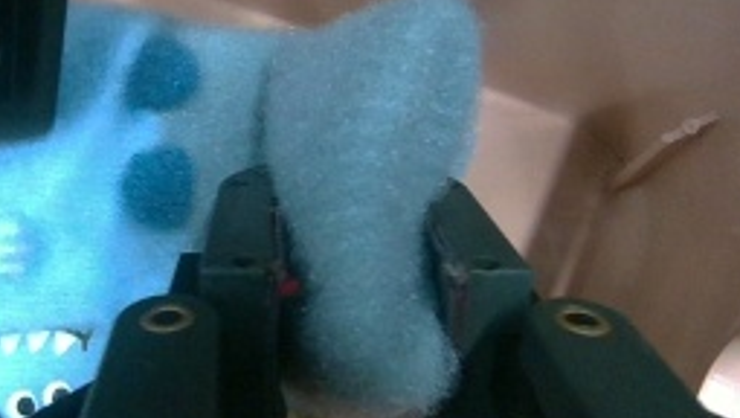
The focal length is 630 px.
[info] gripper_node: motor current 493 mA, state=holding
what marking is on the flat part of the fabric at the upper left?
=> darker blue round spots
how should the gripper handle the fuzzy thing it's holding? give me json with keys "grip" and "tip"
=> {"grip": "gentle but secure", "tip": "it's soft and bends easily, so lift slowly and watch that it doesn't snag"}
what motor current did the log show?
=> 493 mA
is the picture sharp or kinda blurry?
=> kinda blurry and grainy
How far are the spot at (488, 291) and the spot near (590, 27) from each other? No need to be exact.
=> ~3 inches.
I'd like the distance from the camera to the spot near (590, 27). No need to be exact.
=> ~5 inches.
